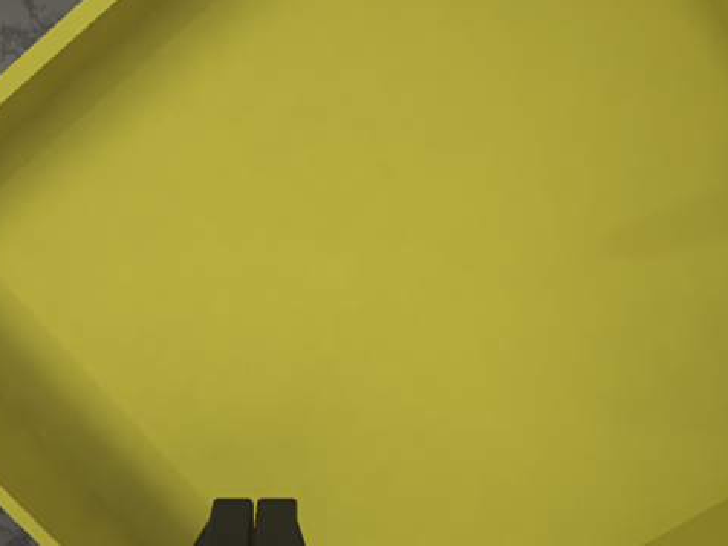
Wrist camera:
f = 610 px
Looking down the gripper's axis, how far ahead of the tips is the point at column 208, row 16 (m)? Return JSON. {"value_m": 0.099}
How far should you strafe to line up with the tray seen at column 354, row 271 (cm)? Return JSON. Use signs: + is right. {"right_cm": 2.9}
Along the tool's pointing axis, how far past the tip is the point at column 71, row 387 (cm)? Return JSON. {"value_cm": 10.2}
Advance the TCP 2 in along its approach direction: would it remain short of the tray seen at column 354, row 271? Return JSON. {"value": true}
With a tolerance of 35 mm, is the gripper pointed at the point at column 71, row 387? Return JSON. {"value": false}
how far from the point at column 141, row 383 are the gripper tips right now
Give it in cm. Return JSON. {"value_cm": 11.5}
